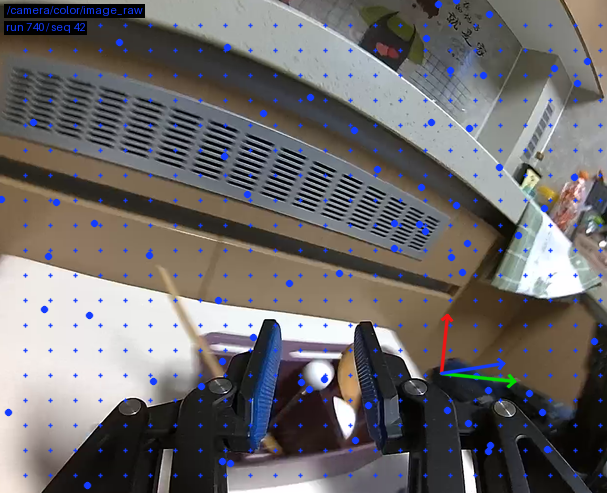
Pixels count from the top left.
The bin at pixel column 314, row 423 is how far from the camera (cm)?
18.7
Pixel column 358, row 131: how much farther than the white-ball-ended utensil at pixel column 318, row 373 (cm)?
9.3
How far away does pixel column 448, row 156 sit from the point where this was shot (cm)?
31.9
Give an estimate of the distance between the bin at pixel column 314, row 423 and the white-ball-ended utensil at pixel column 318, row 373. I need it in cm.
3.8
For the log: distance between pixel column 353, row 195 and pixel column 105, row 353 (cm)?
31.3
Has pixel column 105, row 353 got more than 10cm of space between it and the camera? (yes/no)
Yes.
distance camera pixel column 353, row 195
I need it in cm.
34.1
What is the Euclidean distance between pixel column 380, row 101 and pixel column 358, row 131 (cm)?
4.5
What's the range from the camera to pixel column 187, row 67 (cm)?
21.7
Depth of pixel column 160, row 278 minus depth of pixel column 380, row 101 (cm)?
6.5
